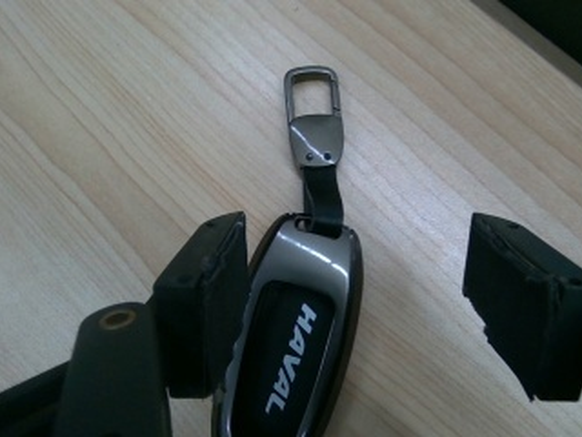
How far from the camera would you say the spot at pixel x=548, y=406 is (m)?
Approx. 0.130 m.
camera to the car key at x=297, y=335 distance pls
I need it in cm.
Approx. 12.8 cm.
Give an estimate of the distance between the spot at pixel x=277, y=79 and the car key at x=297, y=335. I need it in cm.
Approx. 10.2 cm.
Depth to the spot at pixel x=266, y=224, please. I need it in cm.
Approx. 15.3 cm.
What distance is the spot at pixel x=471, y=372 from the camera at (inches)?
Approx. 5.3 in.
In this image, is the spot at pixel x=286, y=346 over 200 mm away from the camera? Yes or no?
No.
